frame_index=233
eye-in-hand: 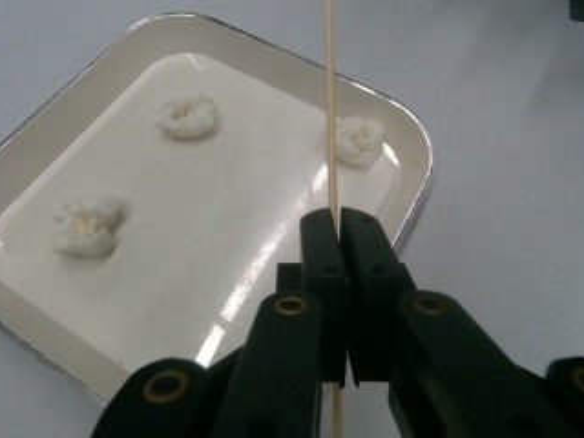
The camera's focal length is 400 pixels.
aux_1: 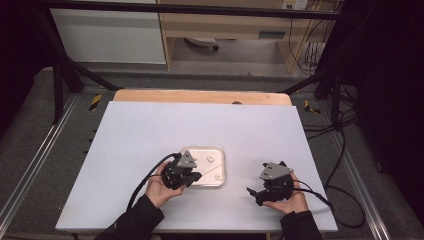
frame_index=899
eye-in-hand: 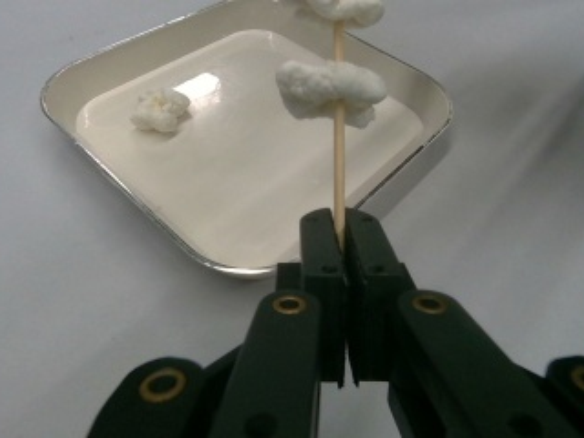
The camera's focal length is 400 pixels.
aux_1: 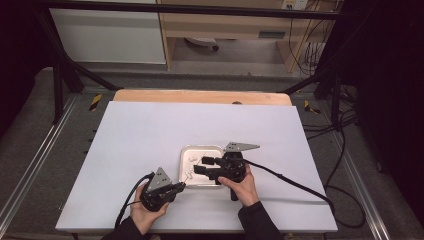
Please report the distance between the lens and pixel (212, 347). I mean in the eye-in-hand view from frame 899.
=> 13.3 cm
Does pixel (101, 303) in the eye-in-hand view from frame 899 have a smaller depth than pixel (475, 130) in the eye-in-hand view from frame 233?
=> Yes
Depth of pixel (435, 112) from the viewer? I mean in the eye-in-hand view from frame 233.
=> 18.8 cm
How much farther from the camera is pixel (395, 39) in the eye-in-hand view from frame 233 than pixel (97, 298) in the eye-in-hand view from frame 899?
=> 6.8 cm
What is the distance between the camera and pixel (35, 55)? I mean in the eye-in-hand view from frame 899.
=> 22.1 cm
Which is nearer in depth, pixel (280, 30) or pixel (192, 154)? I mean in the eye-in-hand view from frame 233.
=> Pixel (192, 154)
